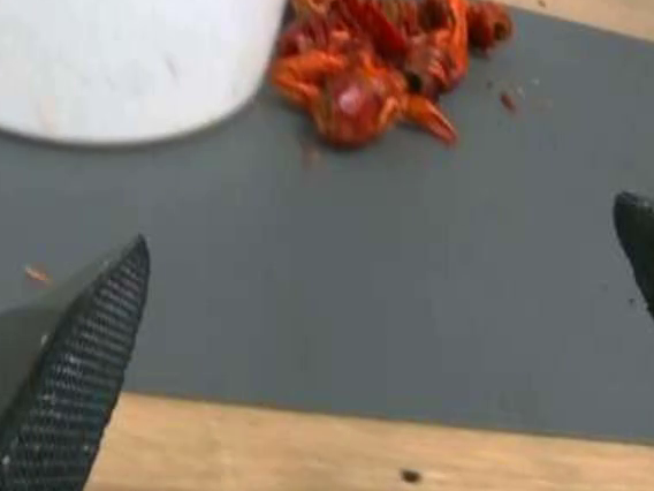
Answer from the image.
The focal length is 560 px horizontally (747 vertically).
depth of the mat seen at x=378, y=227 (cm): 25.3
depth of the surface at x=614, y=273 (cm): 27.2
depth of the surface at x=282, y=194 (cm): 25.4
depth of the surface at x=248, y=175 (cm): 25.7
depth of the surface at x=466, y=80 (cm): 38.7
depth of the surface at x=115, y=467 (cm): 15.8
